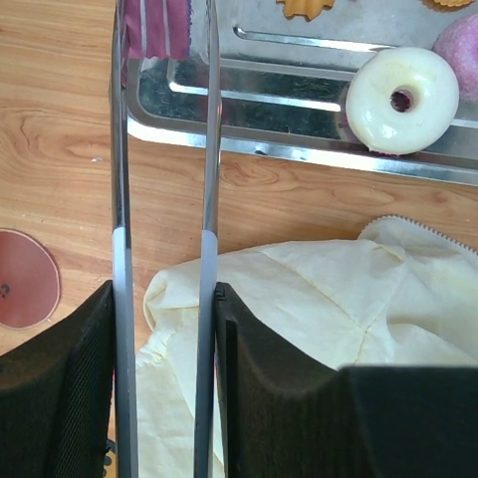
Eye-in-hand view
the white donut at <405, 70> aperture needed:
68 millimeters.
